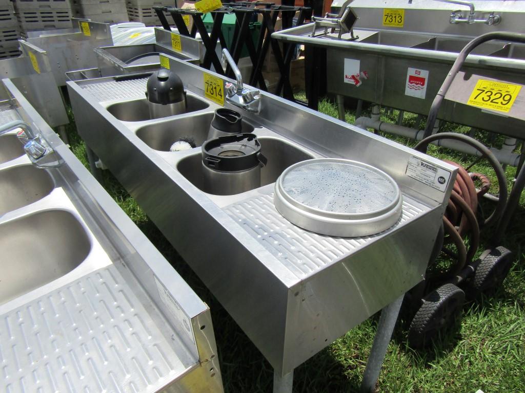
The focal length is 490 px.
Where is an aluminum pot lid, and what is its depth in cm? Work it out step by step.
Position in the image: (338, 197)
Opposite edges: (276, 190), (400, 205)
Apparent size = √((400 − 276)² + (205 − 190)²) = 125 px
True size ≈ 30.9 cm
Depth = focal length × true size / apparent size = 490 × 30.9 / 125 = 121.1 cm
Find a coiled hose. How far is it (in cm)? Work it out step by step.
Position in the image: (467, 200)
Opposite edges: (460, 270), (466, 135)
Apparent size = √((466 − 460)² + (270 − 135)²) = 135 px
True size ≈ 44.1 cm
Depth = focal length × true size / apparent size = 490 × 44.1 / 135 = 160.1 cm
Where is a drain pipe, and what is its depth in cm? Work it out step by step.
Position in the image: (445, 143)
Opposite edges: (355, 121), (519, 157)
Apparent size = √((519 − 355)² + (157 − 121)²) = 168 px
True size ≈ 72.3 cm
Depth = focal length × true size / apparent size = 490 × 72.3 / 168 = 210.9 cm
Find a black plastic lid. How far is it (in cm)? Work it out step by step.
Position in the image: (233, 153)
Opposite edges: (202, 154), (260, 152)
Apparent size = √((260 − 202)² + (154 − 152)²) = 58 px
True size ≈ 17.2 cm
Depth = focal length × true size / apparent size = 490 × 17.2 / 58 = 145.3 cm
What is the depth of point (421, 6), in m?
2.490
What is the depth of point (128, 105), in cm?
200.0
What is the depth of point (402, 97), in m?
2.197
